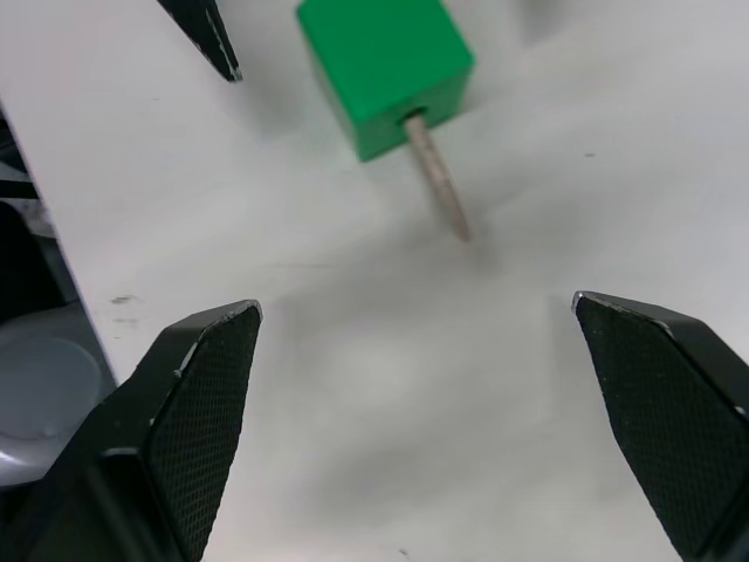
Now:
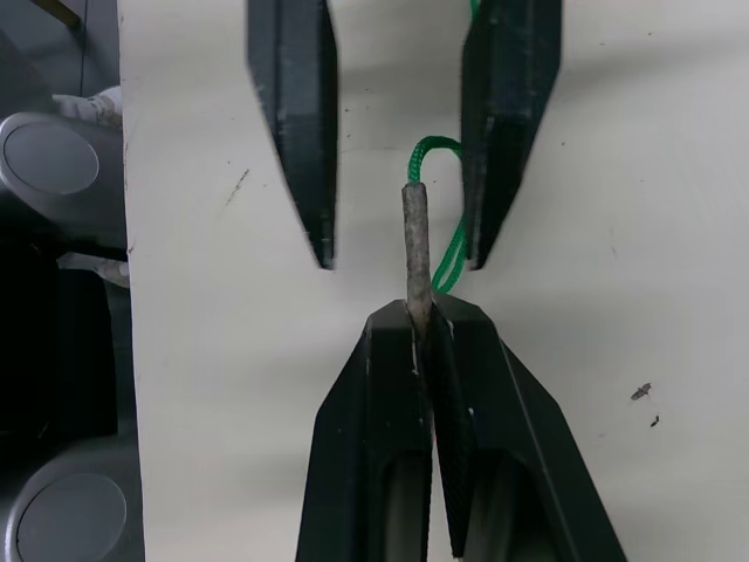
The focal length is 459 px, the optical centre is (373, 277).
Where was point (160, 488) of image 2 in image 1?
[69, 222]
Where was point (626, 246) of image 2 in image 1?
out of view
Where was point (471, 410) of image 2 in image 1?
on the gripper
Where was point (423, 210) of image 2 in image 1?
moved
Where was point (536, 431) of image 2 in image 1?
on the gripper
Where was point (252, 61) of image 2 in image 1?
moved
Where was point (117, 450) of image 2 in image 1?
[59, 323]
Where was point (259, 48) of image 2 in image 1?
moved
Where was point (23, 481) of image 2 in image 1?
out of view
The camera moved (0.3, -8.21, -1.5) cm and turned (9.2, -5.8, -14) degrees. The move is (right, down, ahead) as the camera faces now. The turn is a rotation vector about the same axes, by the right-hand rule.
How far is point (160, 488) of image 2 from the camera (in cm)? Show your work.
In image 1: (69, 222)
Lens distortion: small
Without the rotation = (69, 222) rotated by (-9.2, 5.8, 14) degrees = (148, 235)
Disparity in y = 235 - 488 = -253 px
Pixels from centre = 235 - 277 = -42 px
Depth = (focal length × move down - pixels from centre × move ahead) / disparity = (459 × (-8.21) - (-42) × (-1.5)) / (-253) = (-3768.39 - 63) / (-253) = -3831.39 / (-253) = 15.1 cm
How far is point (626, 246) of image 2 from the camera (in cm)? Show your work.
In image 1: out of view, so can't triangulate
Estimated depth ≈ 15.2 cm
